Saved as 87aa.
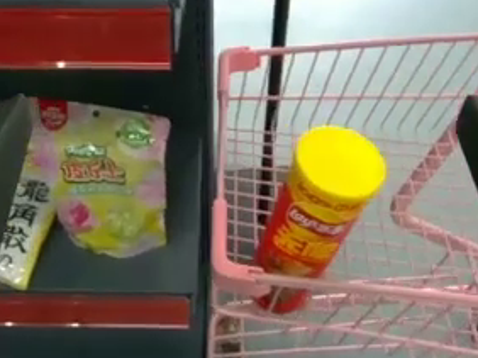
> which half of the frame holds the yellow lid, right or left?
Right.
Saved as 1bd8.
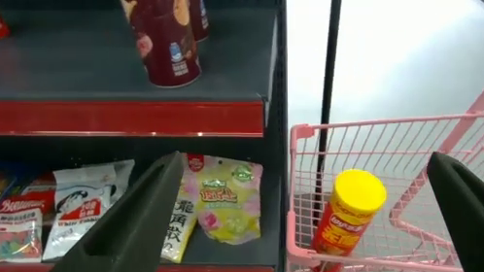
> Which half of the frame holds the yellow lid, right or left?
Right.
